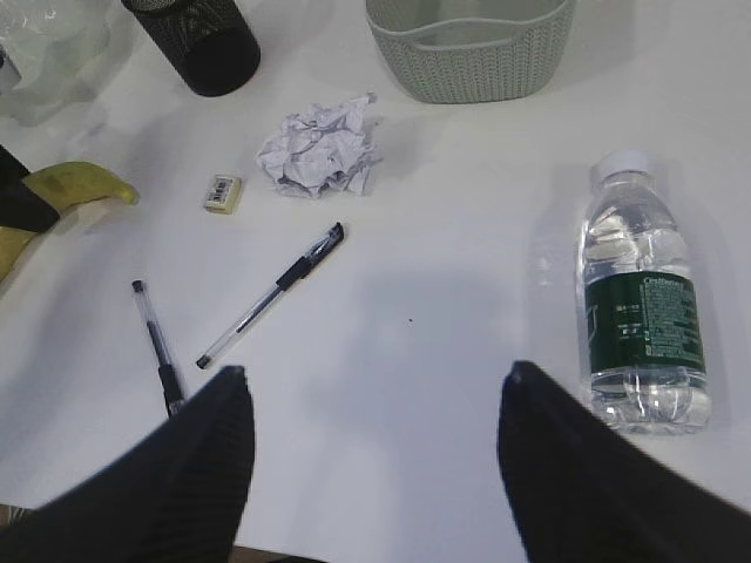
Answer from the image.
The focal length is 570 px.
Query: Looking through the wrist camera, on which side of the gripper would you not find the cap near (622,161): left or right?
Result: left
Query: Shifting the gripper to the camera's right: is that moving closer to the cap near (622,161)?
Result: yes
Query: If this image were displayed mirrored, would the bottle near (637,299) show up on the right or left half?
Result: left
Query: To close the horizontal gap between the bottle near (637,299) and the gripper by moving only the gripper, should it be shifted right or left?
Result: right
